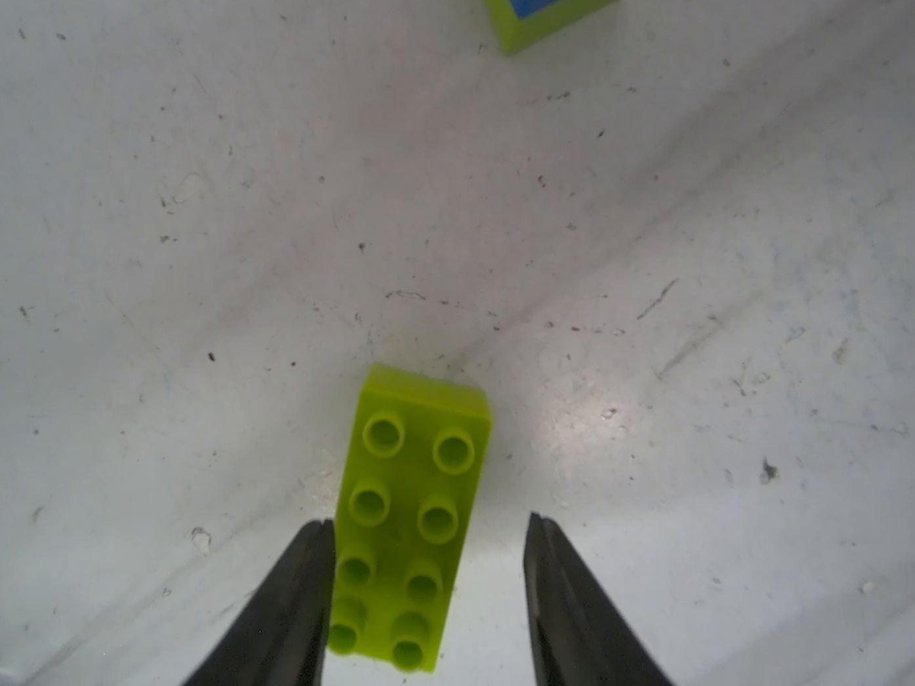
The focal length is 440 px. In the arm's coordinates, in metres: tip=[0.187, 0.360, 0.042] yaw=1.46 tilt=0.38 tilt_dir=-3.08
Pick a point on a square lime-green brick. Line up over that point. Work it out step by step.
Square lime-green brick: pixel (422, 422)
Going straight down, the gripper lands at: (433, 535)
Error right in the picture: about -0.003 m
Error up in the picture: about 0.024 m
Picture right, in the arm's axes = (cos(yaw), sin(yaw)) = (cos(1.46), sin(1.46)) = (0.111, 0.994)
Picture up, in the arm's axes = (-sin(yaw), cos(yaw)) = (-0.994, 0.111)
Move = error right * picture right + error up * picture up = -0.003 * (0.111, 0.994) + 0.024 * (-0.994, 0.111) = (-0.024, 0.000) m
New position = tip + move = (0.187, 0.360) + (-0.024, 0.000) = (0.163, 0.360) m
Distance to move = sqrt((-0.024)^2 + 0.000^2) = 0.024 m
Already lined up (within 0.02 m)? 0.024 >= 0.02, so no
